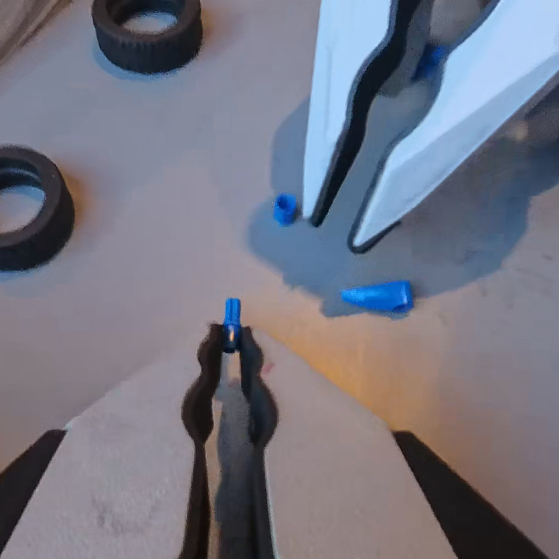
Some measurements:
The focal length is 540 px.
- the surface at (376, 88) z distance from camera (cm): 17.2
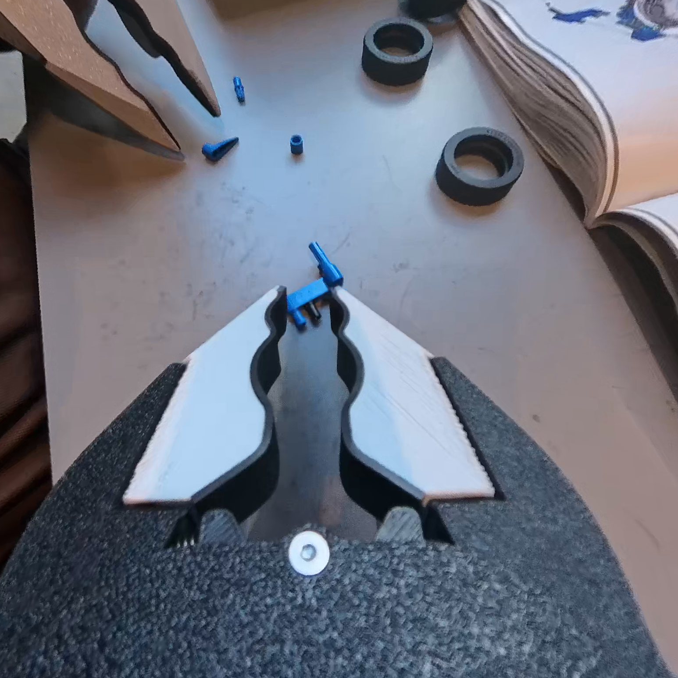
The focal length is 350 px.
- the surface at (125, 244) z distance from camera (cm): 18.2
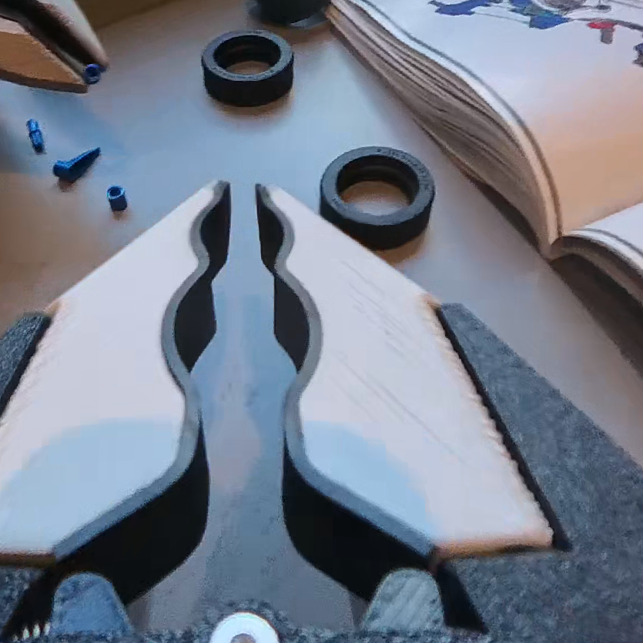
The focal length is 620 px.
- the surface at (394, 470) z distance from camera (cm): 7.5
